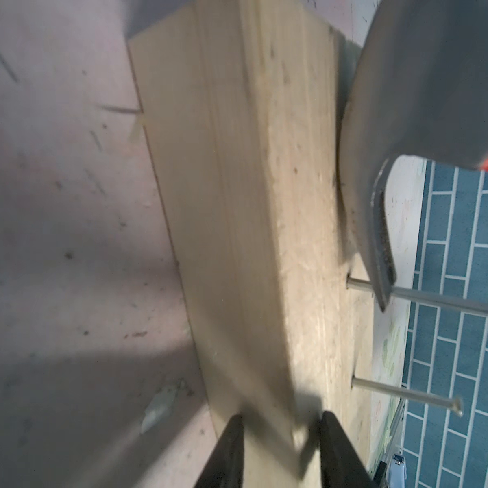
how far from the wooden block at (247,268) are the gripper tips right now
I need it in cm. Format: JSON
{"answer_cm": 5.7}
